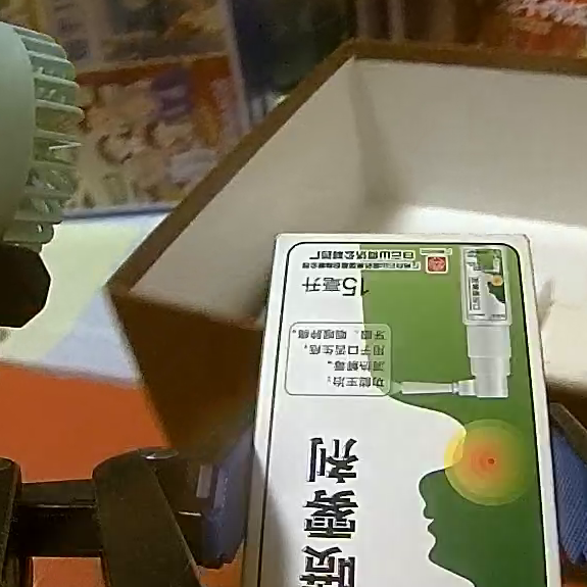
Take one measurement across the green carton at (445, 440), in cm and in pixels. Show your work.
Real size ~ 4.8 cm
Opposite edges: (254, 437), (549, 443)
Size in the image = sqrt((549 - 254)**2 + (443 - 437)**2) = 295 px
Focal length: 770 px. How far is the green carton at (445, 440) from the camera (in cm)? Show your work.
Depth = focal length * real size / size in the image = 770 * 4.8 / 295 = 12.5 cm
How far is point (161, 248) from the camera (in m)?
0.303
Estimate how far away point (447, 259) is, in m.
0.141
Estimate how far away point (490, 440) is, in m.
0.119
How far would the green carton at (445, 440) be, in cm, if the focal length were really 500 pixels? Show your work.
Depth = focal length * real size / size in the image = 500 * 4.8 / 295 = 8.1 cm
